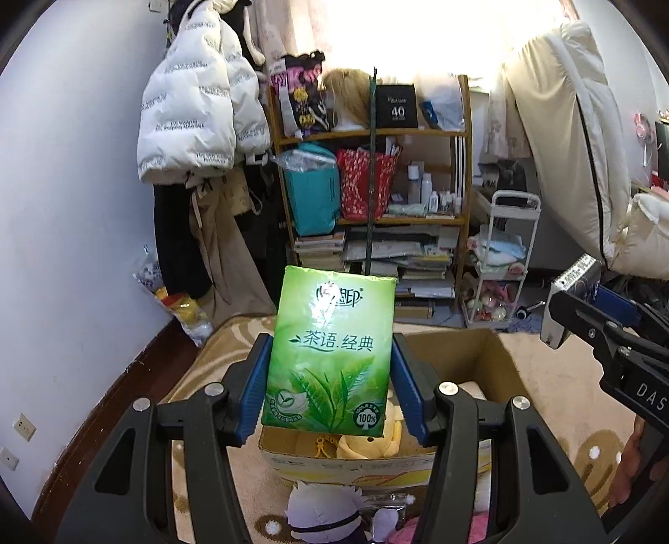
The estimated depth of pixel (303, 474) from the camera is 17.7cm.
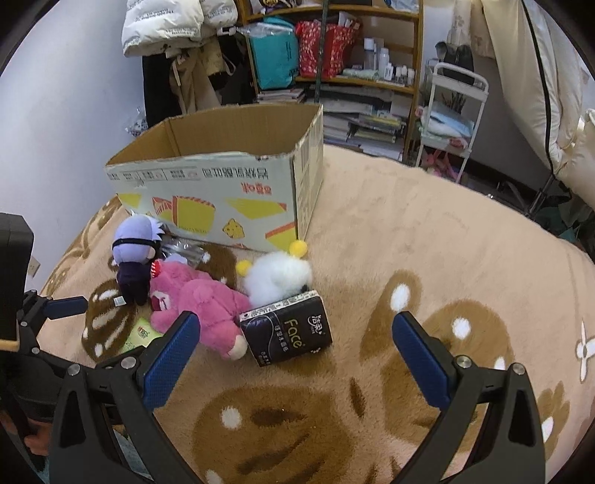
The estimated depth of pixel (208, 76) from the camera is 76.4cm.
